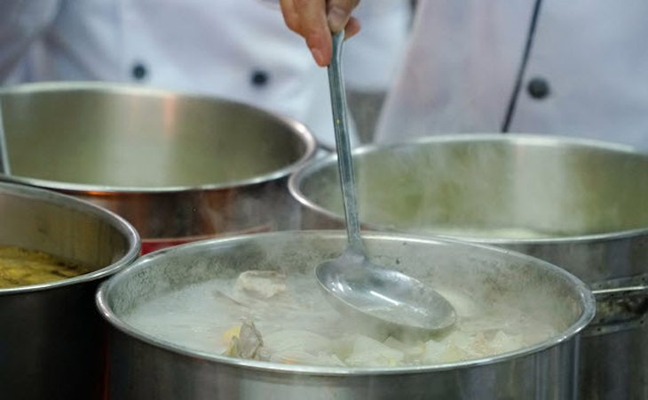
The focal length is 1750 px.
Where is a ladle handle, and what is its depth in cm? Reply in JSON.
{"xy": [343, 144], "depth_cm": 160.3}
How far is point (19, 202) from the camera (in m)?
1.616
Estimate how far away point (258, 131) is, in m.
2.080
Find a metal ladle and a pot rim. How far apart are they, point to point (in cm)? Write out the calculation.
Metal ladle: pixel (355, 266), depth ≈ 153.5 cm
Pot rim: pixel (312, 369), depth ≈ 123.4 cm
Gap in the image plane ≈ 7.1 cm
Depth gap = 153.5 - 123.4 = 30.1 cm
Total distance = sqrt(gap in the image plane^2 + depth gap^2) = sqrt(7.1^2 + 30.1^2) = 30.9 cm
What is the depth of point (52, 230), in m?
1.603
